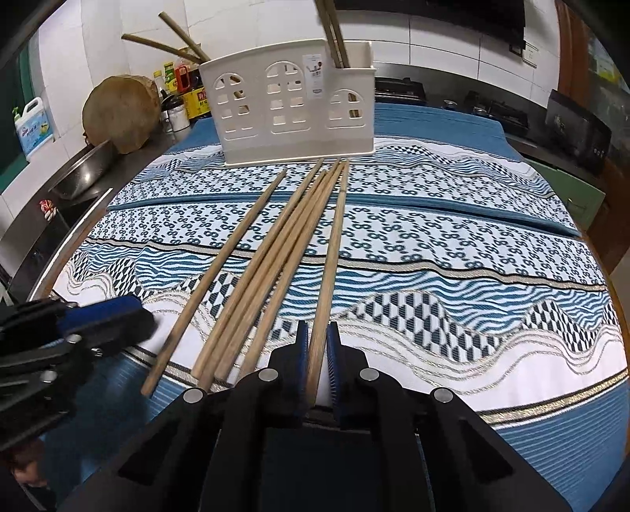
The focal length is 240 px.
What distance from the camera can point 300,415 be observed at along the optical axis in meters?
0.066

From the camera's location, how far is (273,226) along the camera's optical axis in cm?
18.6

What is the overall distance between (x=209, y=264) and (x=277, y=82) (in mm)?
194

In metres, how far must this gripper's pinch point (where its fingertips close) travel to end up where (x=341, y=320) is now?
0.018

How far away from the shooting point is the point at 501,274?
14.1 centimetres

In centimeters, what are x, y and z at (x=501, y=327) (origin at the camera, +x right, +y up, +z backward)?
(11.9, -3.8, -11.7)

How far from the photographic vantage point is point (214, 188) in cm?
24.2

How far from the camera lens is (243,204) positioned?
22.3cm

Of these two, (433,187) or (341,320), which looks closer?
(341,320)

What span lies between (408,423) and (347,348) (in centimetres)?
4.8

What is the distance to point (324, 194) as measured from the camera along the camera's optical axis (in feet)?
0.682

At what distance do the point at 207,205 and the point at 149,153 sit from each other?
19.77 inches

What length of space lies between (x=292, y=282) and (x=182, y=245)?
11.1 cm

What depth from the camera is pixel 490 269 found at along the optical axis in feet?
0.470

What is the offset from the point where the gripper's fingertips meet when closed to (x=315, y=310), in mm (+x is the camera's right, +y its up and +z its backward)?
(0, 12, -14)

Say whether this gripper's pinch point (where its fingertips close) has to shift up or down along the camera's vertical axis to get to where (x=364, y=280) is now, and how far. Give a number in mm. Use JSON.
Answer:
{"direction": "up", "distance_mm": 28}

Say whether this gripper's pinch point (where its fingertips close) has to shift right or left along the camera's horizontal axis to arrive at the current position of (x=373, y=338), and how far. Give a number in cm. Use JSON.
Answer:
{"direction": "right", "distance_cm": 3.2}

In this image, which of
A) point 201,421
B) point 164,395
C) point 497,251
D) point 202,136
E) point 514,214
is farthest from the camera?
point 202,136

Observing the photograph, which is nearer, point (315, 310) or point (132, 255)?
point (315, 310)

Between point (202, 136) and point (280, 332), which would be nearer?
point (280, 332)

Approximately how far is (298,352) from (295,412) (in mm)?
32

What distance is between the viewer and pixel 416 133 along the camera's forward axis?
30.6 cm

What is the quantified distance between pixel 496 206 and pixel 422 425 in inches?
8.69

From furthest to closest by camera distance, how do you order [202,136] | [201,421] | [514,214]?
[202,136] > [514,214] > [201,421]

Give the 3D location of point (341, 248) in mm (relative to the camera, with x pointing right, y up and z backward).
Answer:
(20, 14, -172)

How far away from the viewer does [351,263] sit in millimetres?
163

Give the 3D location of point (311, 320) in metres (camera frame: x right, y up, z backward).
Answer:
(-0.001, -0.030, -0.139)
